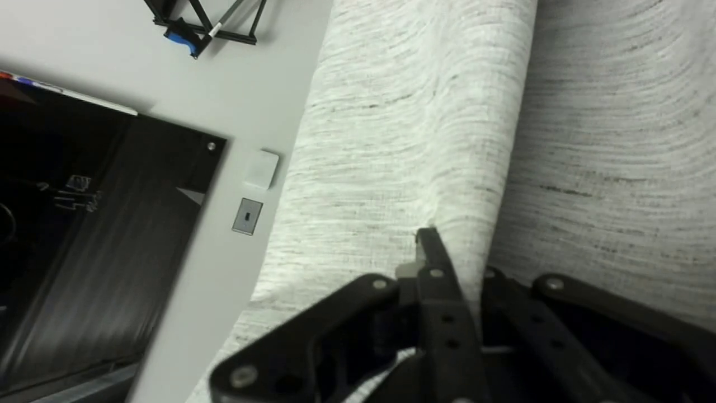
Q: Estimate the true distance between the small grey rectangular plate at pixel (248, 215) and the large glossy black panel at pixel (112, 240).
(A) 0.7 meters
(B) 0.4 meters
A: B
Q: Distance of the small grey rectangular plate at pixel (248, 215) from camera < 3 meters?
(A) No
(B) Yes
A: B
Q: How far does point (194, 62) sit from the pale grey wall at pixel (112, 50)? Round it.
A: 0.3 meters
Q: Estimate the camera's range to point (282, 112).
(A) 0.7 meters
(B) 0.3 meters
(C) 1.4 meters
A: C
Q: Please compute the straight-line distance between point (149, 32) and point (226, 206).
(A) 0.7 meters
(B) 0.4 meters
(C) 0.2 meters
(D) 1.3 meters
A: A
